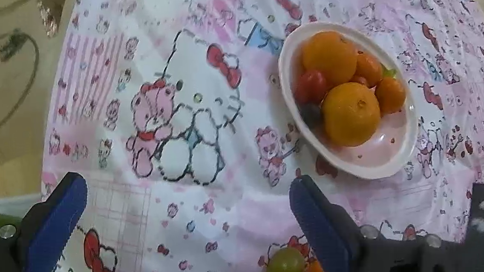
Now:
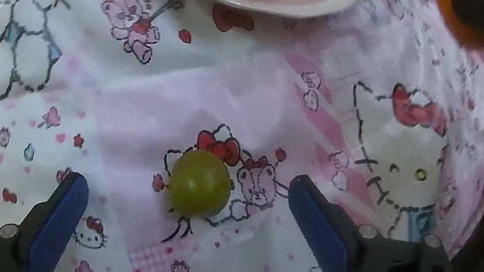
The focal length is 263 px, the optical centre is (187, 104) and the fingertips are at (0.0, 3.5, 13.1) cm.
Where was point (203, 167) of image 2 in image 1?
[294, 258]
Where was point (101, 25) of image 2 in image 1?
[252, 152]
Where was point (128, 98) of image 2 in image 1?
[258, 205]
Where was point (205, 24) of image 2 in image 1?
[311, 167]
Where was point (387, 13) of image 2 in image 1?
[419, 173]
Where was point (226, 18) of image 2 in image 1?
[323, 166]
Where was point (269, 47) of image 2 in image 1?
[341, 190]
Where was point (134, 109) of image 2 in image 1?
[260, 213]
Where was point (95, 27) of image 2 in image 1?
[248, 152]
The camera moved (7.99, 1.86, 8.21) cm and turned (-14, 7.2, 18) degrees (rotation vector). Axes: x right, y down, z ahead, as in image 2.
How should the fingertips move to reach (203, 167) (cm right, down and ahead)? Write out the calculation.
In image 1: (294, 258)
Lens distortion: too large to triangulate
Depth by eye ≈ 11.7 cm
Right of the camera = (x − centre x) × depth / focal length = (203 − 187) × 11.7 / 263 = 0.7 cm
Down from the camera = (y − centre y) × depth / focal length = (167 − 104) × 11.7 / 263 = 2.8 cm
From the fingertips = (right, down, depth) − fingertips = (0.7, 2.8, 11.7) − (0.0, 3.5, 13.1) = (0.7, -0.7, -1.4) cm
Would the fingertips close on that exact spot? yes
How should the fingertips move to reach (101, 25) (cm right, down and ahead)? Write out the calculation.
In image 1: (252, 152)
Lens distortion: too large to triangulate
Depth by eye ≈ 14.2 cm
Right of the camera ≈ -5.0 cm
Down from the camera ≈ -4.6 cm
From the fingertips = (right, down, depth) − fingertips = (-5.0, -4.6, 14.2) − (0.0, 3.5, 13.1) = (-5.0, -8.1, 1.1) cm
Would the fingertips close on that exact spot? no
